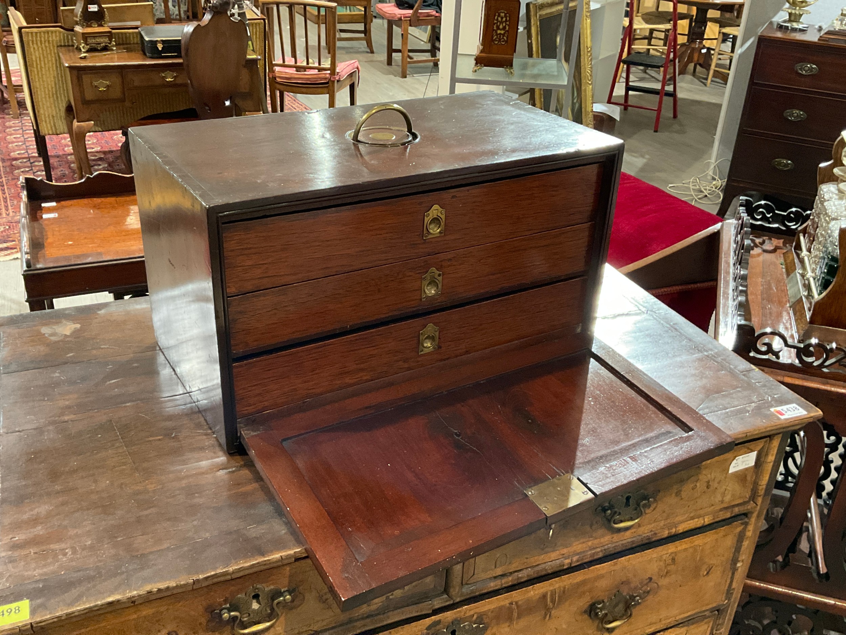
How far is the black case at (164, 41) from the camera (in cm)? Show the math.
Opposite edges: (140, 40), (180, 40)
Physical span: about 17.6 cm
Apparent span = 180 - 140 = 40 px
Focal length: about 780 px
Depth = focal length * physical span / apparent span = 780 * 17.6 / 40 = 343.2 cm
